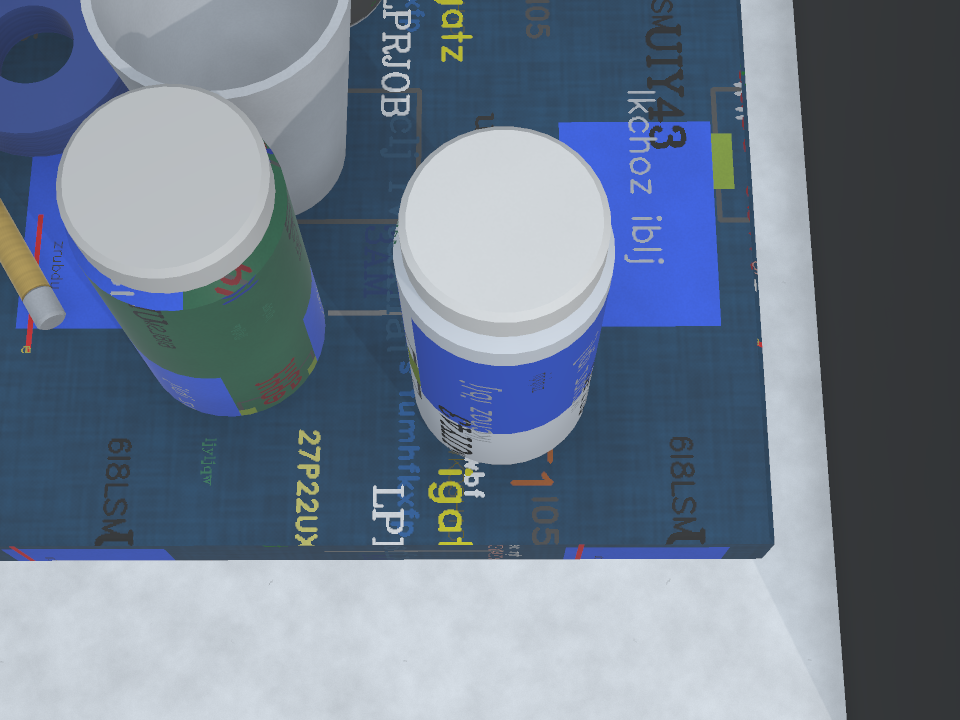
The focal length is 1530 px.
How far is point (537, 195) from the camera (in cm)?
39.7
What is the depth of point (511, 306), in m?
0.388
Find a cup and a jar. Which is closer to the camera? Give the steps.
Cup: pixel (242, 58), depth ≈ 54.9 cm
Jar: pixel (193, 246), depth ≈ 40.8 cm
Depths: 40.8 < 54.9
Closer: jar
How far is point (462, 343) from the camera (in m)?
0.405
